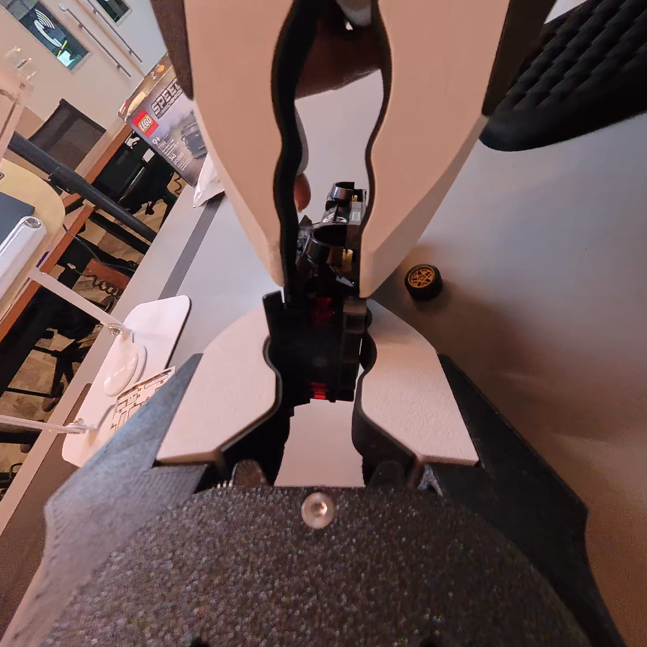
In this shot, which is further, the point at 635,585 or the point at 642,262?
the point at 642,262

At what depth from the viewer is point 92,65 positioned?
3679 mm

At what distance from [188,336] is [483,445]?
33.8 cm

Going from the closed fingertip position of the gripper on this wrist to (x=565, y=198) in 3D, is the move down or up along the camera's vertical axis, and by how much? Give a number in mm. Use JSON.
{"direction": "up", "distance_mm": 72}

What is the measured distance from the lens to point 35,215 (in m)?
0.287

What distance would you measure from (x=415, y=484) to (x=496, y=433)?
0.024m

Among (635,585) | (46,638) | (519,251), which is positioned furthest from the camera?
(519,251)

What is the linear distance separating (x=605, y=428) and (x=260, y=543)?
0.530 feet

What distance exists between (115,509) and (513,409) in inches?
6.65

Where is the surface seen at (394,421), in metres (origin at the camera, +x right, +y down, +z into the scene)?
(0.018, 0.025, 0.070)

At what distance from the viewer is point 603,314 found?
14.3cm

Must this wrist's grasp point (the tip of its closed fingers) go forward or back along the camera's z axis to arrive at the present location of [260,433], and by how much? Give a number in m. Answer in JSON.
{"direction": "back", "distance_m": 0.076}

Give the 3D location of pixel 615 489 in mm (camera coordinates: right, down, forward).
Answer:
(124, 71, 116)

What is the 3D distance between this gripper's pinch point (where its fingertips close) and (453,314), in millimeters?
97

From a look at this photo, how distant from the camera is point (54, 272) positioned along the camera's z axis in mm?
1433

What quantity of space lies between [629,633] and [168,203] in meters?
2.713

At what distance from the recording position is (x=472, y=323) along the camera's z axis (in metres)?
0.173

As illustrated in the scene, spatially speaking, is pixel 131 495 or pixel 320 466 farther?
pixel 320 466

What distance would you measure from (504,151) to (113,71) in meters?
5.892

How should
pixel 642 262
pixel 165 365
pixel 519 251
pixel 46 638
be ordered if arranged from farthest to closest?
pixel 165 365, pixel 519 251, pixel 642 262, pixel 46 638

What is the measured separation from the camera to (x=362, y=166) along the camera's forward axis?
0.999ft

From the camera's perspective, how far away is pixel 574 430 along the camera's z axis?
130 mm

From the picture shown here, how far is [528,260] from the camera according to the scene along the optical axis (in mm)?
173

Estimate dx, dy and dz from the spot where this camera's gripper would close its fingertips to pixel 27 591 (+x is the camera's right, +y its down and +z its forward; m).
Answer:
(-0.296, 0.279, 0.130)

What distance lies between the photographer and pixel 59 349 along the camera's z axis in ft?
7.932

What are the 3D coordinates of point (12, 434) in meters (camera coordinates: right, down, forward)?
(-1.540, 0.551, 1.343)

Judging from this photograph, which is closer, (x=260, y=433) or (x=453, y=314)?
(x=260, y=433)
